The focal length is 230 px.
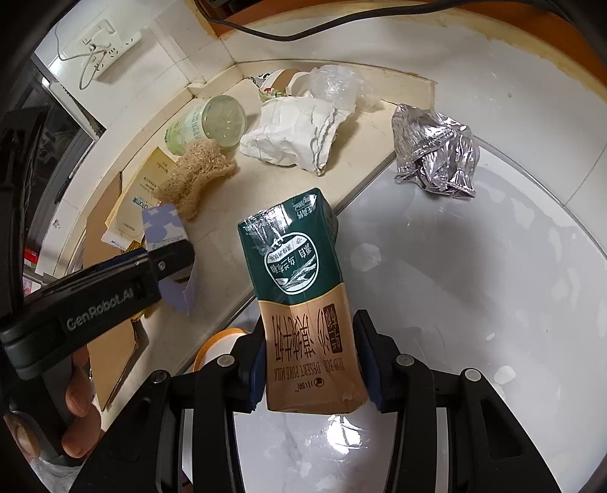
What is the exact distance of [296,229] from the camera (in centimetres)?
9.5

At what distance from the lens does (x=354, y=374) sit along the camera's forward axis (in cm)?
7.9

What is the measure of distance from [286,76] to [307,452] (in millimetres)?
335

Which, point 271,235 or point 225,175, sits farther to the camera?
point 225,175

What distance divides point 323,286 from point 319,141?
124mm

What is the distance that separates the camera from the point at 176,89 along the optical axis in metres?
0.384

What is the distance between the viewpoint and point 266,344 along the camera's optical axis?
0.087 metres

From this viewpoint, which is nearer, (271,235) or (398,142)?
(271,235)

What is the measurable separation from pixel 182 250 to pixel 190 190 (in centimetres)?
9.9

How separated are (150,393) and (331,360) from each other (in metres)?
0.067

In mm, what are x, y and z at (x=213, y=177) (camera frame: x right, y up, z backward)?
(-93, 77, -194)

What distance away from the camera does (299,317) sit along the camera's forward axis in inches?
3.53

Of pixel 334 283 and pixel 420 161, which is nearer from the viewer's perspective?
pixel 334 283

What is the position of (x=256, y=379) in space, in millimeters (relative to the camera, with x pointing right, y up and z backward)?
(-20, -41, -71)

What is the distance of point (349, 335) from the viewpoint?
0.085 meters

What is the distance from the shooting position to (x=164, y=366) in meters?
0.138

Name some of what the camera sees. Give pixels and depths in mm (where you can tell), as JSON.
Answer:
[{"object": "green-and-brown milk carton", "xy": [300, 288], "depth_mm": 92}, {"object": "white floor", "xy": [474, 284]}]

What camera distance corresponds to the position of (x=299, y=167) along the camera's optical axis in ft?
0.564
